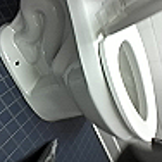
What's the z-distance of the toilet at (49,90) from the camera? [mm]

631 millimeters

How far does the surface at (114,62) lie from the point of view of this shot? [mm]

398 millimeters

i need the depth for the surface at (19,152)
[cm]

59.8 centimeters

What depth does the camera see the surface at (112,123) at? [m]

0.429 meters

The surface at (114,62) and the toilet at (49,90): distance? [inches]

13.0 inches

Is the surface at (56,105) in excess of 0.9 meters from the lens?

nope

